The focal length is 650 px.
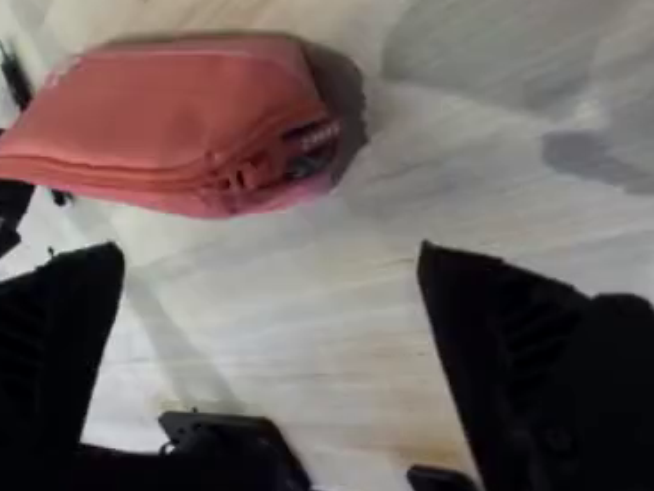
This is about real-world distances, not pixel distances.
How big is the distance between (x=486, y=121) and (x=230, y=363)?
0.321m

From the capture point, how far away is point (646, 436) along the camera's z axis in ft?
0.371

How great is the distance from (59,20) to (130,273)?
8.52 inches

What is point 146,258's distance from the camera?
0.505 m

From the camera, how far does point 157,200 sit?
267 mm

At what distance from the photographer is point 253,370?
0.492 m

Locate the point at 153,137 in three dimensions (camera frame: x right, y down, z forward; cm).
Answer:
(-7.3, -4.6, 26.8)

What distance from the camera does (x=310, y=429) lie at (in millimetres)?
482

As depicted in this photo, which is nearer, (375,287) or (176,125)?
(176,125)

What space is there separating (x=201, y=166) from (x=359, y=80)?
8.2 cm

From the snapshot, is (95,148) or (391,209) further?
(391,209)

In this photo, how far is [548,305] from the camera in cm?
15.0

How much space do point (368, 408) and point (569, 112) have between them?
0.243 m

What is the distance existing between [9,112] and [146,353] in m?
0.251

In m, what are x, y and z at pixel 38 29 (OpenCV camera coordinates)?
(-0.200, -0.150, 0.428)

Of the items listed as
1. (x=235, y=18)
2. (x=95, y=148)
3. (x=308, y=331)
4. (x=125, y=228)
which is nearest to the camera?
(x=95, y=148)

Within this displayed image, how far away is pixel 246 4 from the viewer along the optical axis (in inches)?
11.74

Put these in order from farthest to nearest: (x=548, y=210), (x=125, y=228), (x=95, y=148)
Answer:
(x=125, y=228) → (x=95, y=148) → (x=548, y=210)

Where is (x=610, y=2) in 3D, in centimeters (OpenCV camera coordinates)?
(8.7, -7.5, 20.7)

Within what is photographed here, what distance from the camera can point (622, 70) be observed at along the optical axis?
0.708ft

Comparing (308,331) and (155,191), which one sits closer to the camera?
(155,191)

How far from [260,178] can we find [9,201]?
20.4cm

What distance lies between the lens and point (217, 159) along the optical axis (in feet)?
0.816
